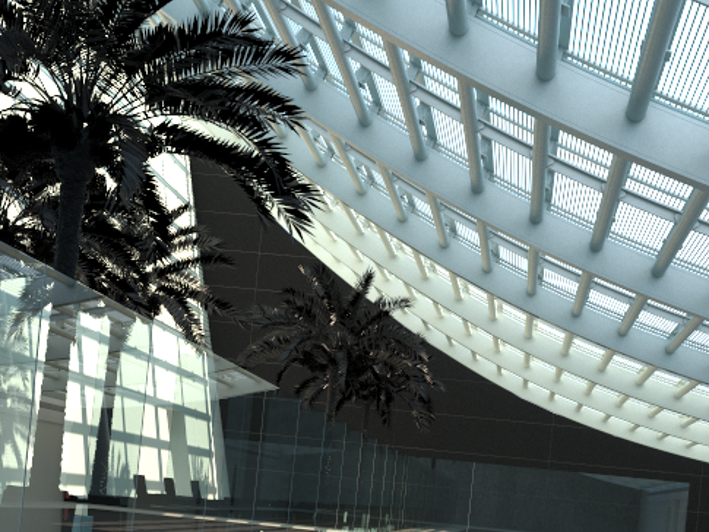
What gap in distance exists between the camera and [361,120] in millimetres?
18985

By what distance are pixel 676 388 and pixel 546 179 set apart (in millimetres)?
14857

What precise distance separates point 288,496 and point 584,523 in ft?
72.4

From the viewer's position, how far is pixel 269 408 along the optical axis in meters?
18.7

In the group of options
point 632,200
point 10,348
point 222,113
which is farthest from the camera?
point 632,200

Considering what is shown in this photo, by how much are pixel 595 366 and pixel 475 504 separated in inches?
483

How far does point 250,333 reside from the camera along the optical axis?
44.4 m

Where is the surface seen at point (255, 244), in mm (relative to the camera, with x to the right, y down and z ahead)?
(-3385, -655, 44962)

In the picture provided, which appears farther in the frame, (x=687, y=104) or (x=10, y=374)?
(x=687, y=104)

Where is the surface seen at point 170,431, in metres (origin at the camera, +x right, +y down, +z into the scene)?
(-1.96, 1.76, 13.59)

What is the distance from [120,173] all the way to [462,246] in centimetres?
1352

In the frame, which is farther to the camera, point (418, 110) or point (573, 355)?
point (573, 355)

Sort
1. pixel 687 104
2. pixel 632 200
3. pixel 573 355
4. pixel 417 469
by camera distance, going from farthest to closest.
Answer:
pixel 417 469 > pixel 573 355 > pixel 632 200 > pixel 687 104

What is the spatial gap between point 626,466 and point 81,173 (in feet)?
103

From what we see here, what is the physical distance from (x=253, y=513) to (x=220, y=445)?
8.42 feet

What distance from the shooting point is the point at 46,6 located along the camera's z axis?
44.0 feet

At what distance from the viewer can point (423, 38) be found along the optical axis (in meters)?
13.0

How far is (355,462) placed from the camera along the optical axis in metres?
28.6

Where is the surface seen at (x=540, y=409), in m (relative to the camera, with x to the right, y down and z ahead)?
(6.26, 4.80, 42.65)

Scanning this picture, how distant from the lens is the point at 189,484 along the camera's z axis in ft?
47.4

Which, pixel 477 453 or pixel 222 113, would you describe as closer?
pixel 222 113

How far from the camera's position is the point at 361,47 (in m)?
17.0

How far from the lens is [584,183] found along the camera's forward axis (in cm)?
1571
